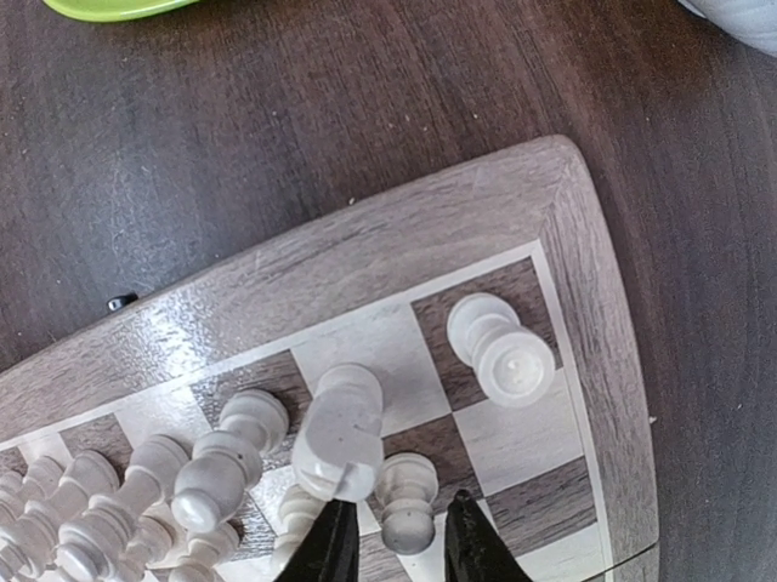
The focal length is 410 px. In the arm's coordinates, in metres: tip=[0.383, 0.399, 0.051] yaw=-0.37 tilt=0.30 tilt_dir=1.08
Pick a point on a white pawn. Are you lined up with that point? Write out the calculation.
White pawn: at (225, 467)
Where the gripper would land: (401, 508)
Gap right in the image ≈ -0.032 m
Gap up in the image ≈ 0.025 m
Image right, in the arm's axes = (cos(yaw), sin(yaw)) = (cos(-0.37), sin(-0.37)) = (0.932, -0.362)
Image up, in the arm's axes = (-sin(yaw), cos(yaw)) = (0.362, 0.932)
Move = gap right × image right + gap up × image up = -0.032 × (0.932, -0.362) + 0.025 × (0.362, 0.932) = (-0.021, 0.035) m
Target = tip + move = (0.383, 0.399) + (-0.021, 0.035) = (0.362, 0.434) m
Length of the move = √((-0.021)² + 0.035²) = 0.041 m
Lined up (within 0.02 m)? 0.041 ≥ 0.02, so no
